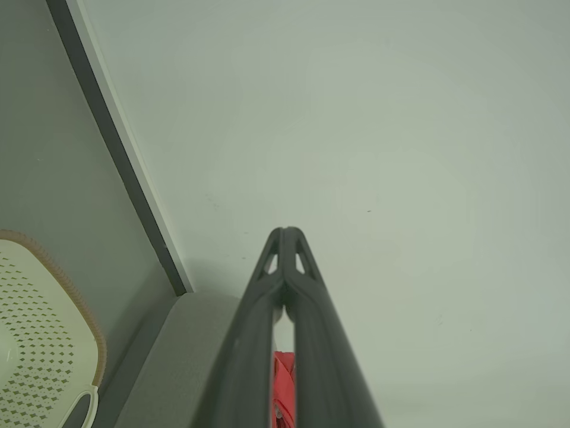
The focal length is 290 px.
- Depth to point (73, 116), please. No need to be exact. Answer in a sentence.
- The camera depth at point (73, 116) is 58 cm.
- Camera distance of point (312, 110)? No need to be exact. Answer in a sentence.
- Point (312, 110) appears at a camera distance of 57 cm.
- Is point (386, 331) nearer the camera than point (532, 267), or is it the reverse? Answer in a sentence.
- Comparing point (386, 331) with point (532, 267), the nearer to the camera is point (532, 267).
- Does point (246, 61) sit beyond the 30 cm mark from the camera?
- Yes.
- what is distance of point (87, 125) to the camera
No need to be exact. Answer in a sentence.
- In this image, the depth of point (87, 125) is roughly 61 cm.
